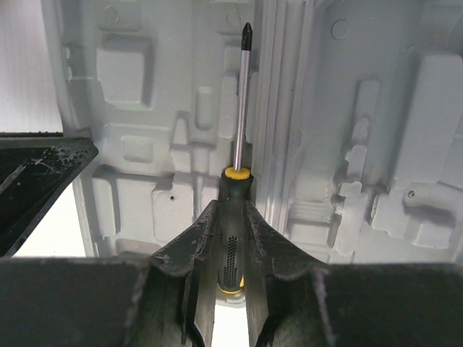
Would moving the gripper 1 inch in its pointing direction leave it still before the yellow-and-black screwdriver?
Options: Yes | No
No
